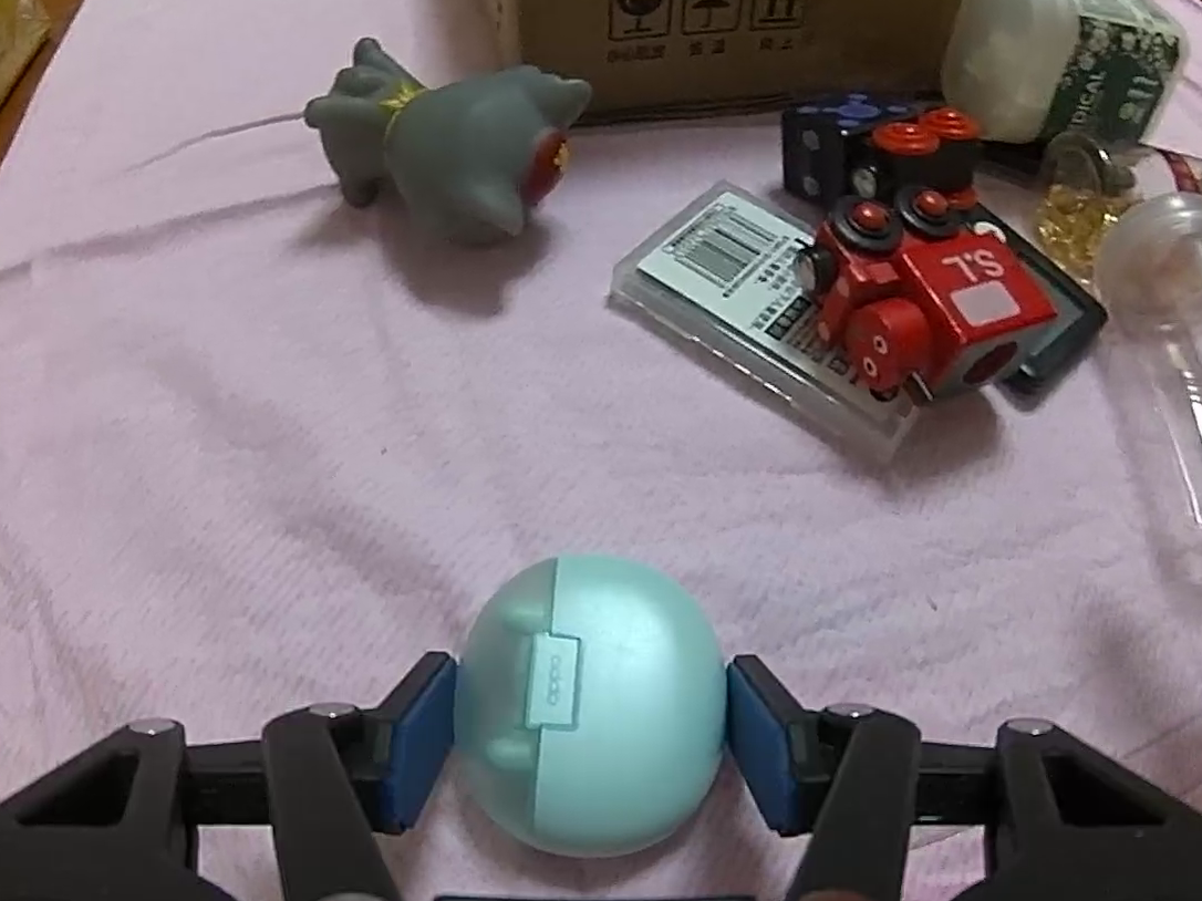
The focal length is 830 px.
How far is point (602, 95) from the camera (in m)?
0.252
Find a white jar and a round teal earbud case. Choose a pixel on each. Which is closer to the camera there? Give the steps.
White jar: at (1058, 50), depth ~ 21.2 cm
Round teal earbud case: at (593, 703), depth ~ 13.3 cm
Comparison: 13.3 < 21.2
Closer: round teal earbud case
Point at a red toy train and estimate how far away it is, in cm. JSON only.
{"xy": [925, 288], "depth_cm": 17.5}
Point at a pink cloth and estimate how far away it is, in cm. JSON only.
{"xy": [217, 399], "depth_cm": 20.0}
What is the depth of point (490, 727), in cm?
13.5
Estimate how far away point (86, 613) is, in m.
0.167
